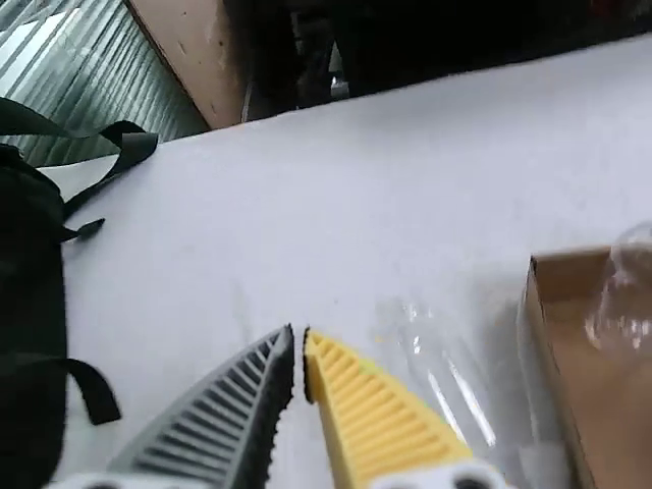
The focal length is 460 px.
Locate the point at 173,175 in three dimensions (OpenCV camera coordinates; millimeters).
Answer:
(-145, -67, 442)

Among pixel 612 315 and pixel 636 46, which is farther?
pixel 636 46

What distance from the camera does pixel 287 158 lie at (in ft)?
1.368

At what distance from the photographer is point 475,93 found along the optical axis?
40.8 centimetres

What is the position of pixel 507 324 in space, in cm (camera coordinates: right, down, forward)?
(11.6, 5.0, 29.1)

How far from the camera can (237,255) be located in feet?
1.210

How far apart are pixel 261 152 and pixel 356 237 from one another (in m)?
0.141

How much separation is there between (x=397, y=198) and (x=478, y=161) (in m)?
0.070

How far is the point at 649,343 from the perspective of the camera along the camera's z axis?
0.862ft

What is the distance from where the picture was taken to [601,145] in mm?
347

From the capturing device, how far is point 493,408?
0.886 feet

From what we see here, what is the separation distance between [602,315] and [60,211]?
1.523 feet

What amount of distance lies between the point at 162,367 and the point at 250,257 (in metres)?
0.103

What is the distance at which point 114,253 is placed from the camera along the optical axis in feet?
1.320

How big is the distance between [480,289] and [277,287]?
0.470ft

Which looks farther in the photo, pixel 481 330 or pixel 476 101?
pixel 476 101

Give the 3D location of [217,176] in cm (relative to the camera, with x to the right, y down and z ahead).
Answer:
(-9.9, -6.4, 42.6)

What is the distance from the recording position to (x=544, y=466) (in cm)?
25.1

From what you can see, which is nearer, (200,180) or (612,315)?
(612,315)

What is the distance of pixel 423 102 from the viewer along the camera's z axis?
41.8 centimetres

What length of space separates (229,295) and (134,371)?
0.087 metres
